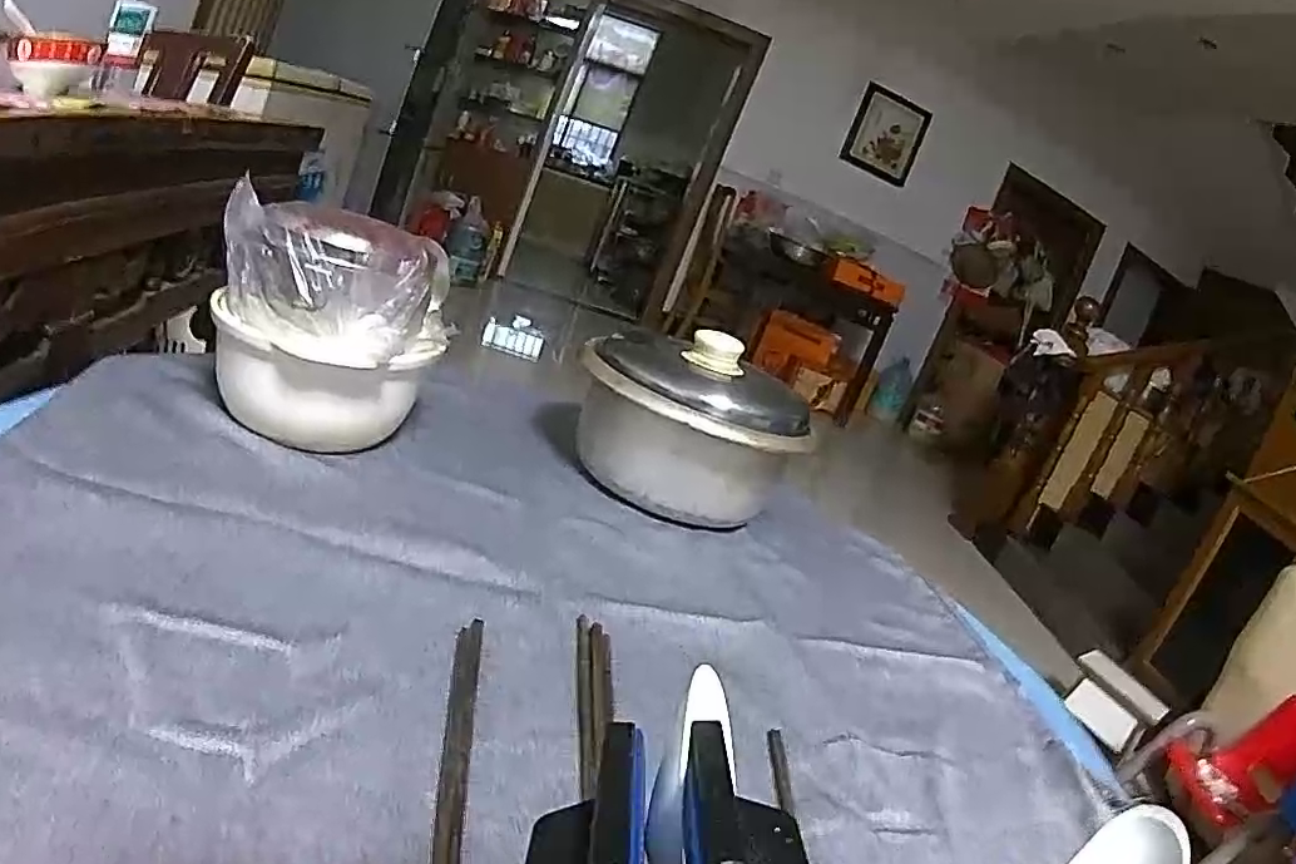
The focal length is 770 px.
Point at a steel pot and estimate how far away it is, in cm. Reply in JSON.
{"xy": [682, 429], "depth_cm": 56.9}
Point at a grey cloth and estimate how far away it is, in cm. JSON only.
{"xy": [118, 717], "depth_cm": 24.9}
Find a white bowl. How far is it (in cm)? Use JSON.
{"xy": [298, 401], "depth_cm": 46.6}
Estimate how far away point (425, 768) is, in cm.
30.3
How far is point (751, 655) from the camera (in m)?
0.480
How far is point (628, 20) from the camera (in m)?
3.950
